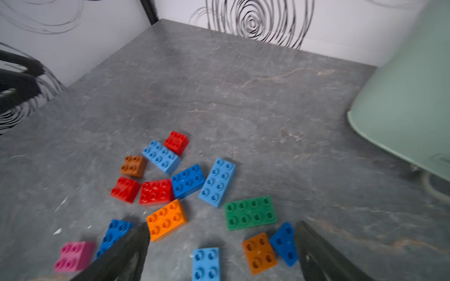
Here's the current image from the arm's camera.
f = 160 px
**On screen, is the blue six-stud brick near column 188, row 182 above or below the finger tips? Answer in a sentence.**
In the photo, the blue six-stud brick near column 188, row 182 is above the finger tips.

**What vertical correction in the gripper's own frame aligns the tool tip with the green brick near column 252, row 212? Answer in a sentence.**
In gripper coordinates, the vertical correction needed to align with the green brick near column 252, row 212 is 8.3 centimeters down.

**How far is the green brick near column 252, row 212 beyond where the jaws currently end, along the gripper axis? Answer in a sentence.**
Only counting the approach direction, the green brick near column 252, row 212 is forward of the fingertip plane by 8.3 centimeters.

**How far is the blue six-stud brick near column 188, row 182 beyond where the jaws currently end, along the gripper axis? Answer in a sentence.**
Only counting the approach direction, the blue six-stud brick near column 188, row 182 is forward of the fingertip plane by 12.7 centimeters.

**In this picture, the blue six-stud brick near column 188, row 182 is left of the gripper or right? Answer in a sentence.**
Horizontally, the blue six-stud brick near column 188, row 182 is offset from the gripper to the left.

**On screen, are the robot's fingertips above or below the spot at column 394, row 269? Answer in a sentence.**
The robot's fingertips appear above the spot at column 394, row 269 in the image.

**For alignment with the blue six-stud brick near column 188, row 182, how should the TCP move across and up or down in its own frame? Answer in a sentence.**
In the gripper's frame, pointing the fingers straight at the blue six-stud brick near column 188, row 182 calls for a shift of 5.2 centimeters left and 7.3 centimeters down.

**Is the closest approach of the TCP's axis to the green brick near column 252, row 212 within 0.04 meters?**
no

